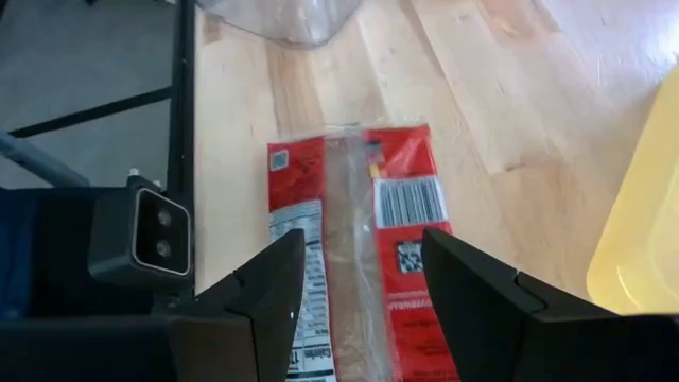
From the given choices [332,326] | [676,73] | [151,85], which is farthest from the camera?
[151,85]

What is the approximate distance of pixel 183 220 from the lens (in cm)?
20.5

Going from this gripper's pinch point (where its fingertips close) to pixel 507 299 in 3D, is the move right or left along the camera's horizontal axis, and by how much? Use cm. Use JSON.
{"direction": "right", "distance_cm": 2.1}

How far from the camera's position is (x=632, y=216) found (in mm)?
180

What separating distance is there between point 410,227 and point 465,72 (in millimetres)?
123

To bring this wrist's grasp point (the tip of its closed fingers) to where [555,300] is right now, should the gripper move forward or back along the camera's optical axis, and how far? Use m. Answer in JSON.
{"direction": "back", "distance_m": 0.046}

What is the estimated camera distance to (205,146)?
9.96 inches

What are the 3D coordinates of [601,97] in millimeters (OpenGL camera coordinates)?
(163, 58, -211)

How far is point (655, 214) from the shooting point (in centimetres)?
17.9

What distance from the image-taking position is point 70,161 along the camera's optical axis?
1323 mm

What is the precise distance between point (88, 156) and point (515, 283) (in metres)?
1.601

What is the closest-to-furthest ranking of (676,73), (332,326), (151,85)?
(332,326), (676,73), (151,85)

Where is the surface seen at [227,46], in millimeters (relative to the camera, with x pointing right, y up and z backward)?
(-94, 125, -295)

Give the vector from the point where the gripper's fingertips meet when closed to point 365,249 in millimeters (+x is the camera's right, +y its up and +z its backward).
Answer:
(5, -13, -79)

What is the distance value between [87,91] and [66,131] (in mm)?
207

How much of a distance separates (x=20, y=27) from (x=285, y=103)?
7.892 ft

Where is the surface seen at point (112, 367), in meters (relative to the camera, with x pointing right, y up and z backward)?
(-0.023, -0.018, -0.035)

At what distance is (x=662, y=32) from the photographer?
0.727 ft

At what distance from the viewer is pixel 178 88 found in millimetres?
283

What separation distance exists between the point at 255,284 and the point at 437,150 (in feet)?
0.567

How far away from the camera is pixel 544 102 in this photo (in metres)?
0.217

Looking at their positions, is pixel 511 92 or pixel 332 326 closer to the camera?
pixel 332 326

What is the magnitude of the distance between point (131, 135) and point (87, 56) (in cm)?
62.1

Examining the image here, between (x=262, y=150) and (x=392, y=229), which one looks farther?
(x=262, y=150)

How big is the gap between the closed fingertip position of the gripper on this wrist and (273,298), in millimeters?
46

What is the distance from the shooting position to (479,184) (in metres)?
0.203
